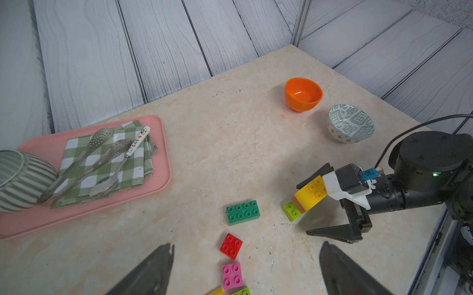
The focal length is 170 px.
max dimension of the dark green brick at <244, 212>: 63 mm.
